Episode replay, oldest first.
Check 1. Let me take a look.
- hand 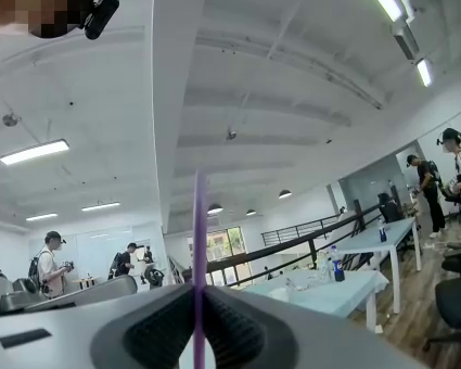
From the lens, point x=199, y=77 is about 2.40 meters away.
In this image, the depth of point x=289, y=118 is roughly 4.26 meters.
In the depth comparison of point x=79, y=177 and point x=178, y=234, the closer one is point x=79, y=177.
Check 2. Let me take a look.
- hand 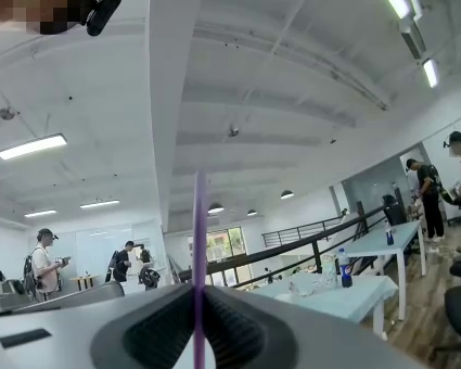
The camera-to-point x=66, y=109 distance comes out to 1.83 meters.
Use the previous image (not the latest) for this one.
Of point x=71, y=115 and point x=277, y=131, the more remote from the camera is point x=277, y=131.
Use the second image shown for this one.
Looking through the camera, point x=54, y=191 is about 3.41 meters away.
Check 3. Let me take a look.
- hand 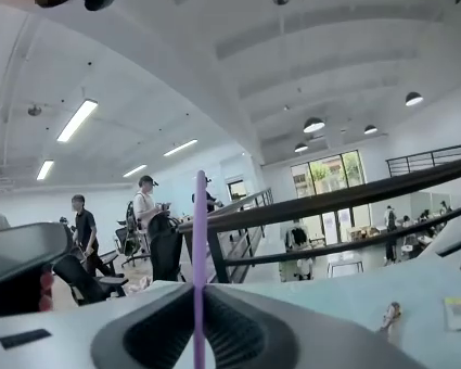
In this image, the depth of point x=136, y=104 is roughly 3.24 meters.
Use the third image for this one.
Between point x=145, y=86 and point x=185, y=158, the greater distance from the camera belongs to point x=185, y=158.
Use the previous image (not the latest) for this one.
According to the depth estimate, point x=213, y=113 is 3.29 meters from the camera.
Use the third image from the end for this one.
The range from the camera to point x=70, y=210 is 4.02 meters.
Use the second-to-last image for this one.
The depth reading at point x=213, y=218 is 8.01 meters.
